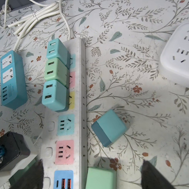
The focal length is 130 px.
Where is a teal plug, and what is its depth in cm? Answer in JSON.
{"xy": [109, 128], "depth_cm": 20.6}
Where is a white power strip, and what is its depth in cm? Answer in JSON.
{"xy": [83, 101], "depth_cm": 24.7}
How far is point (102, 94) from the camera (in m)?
0.260
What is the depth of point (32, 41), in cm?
40.7
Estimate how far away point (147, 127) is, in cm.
21.1
